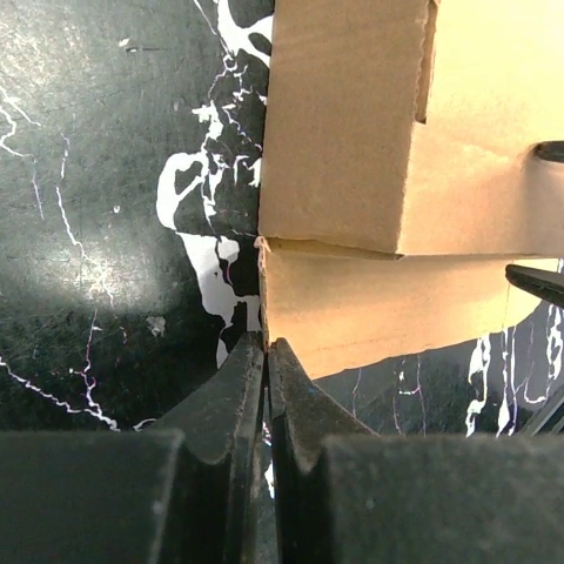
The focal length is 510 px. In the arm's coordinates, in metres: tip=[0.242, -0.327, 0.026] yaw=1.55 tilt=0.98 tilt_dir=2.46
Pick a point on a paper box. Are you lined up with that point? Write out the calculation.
Paper box: pixel (422, 87)
Where the gripper would land if lowered straight down: (241, 339)
Offset right in the image ≈ 0.012 m
Offset up in the image ≈ 0.067 m
Image right, in the arm's axes = (cos(yaw), sin(yaw)) = (cos(1.55), sin(1.55)) = (0.021, 1.000)
Image up, in the arm's axes = (-sin(yaw), cos(yaw)) = (-1.000, 0.021)
Move = offset right × image right + offset up × image up = 0.012 × (0.021, 1.000) + 0.067 × (-1.000, 0.021) = (-0.067, 0.013) m
Target = tip + move = (0.242, -0.327) + (-0.067, 0.013) = (0.175, -0.314) m
Distance to move = √((-0.067)² + 0.013²) = 0.068 m
Lined up (within 0.02 m)? 0.068 ≥ 0.02, so no
